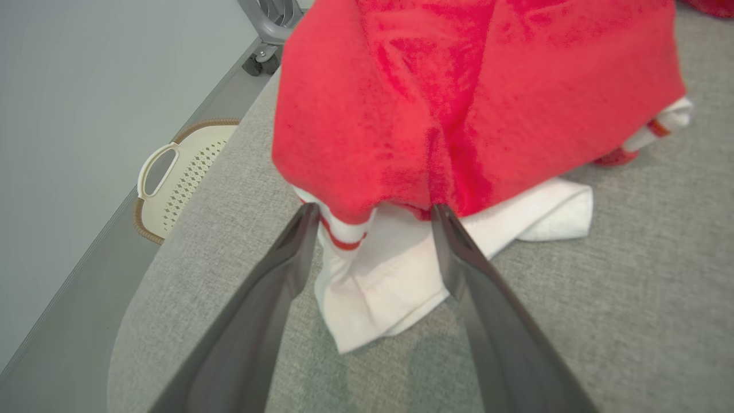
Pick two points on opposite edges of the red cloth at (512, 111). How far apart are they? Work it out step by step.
Actual size: about 12.3 cm
Opposite edges: (276, 111), (658, 111)
Size in the image = 658 - 276 = 382 px
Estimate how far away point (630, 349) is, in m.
0.08
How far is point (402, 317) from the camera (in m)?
0.10
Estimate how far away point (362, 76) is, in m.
0.10
